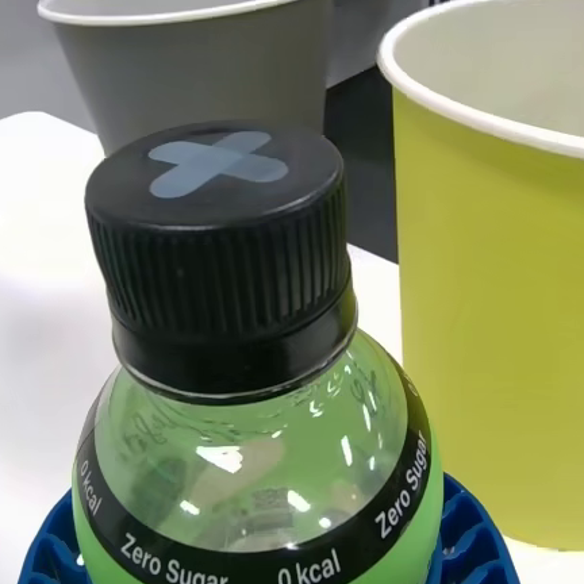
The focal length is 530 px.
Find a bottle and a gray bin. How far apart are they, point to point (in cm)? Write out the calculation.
Bottle: pixel (256, 496), depth: about 8.3 cm
Gray bin: pixel (141, 52), depth: about 30.6 cm
Offset in the image plane: about 18.6 cm
Depth offset = 30.6 - 8.3 = 22.3 cm
Distance = sqrt(offset in the image plane^2 + depth offset^2) = sqrt(18.6^2 + 22.3^2) = 29.0 cm
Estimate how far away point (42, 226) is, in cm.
57.9
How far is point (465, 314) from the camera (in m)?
0.205
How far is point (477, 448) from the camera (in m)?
0.250
